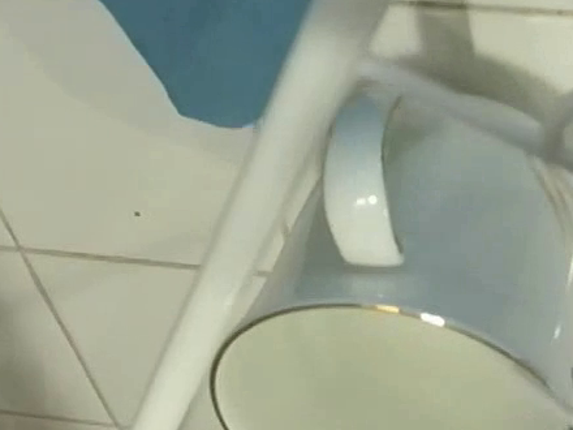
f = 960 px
<question>I wonder if the point at (466, 184) is further away from the camera than the point at (9, 295). Format: JSON</question>
<answer>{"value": false}</answer>
<question>How far away does the point at (151, 76) sit from the point where this was shot (millimetres)? Format: JSON</question>
<answer>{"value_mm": 312}</answer>
<question>Which is closer to where the photo was taken from, the point at (164, 322) or the point at (326, 236)? Format: JSON</question>
<answer>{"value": "point at (326, 236)"}</answer>
